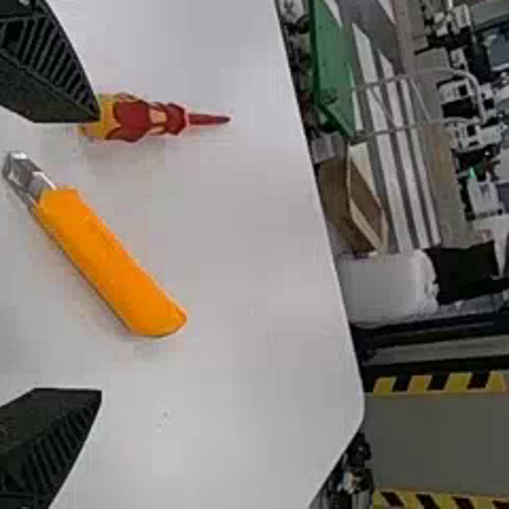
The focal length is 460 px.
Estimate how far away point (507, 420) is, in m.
2.176
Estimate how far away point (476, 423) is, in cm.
224.6
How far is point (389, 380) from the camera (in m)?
2.480
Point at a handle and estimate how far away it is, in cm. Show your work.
Position in the image: (149, 312)
Edges: (42, 192), (169, 334)
Size in the image = sqrt((169 - 42)^2 + (334 - 192)^2) = 191 px
Actual size: about 11.9 cm
Depth = focal length * actual size / size in the image = 460 * 11.9 / 191 = 28.7 cm
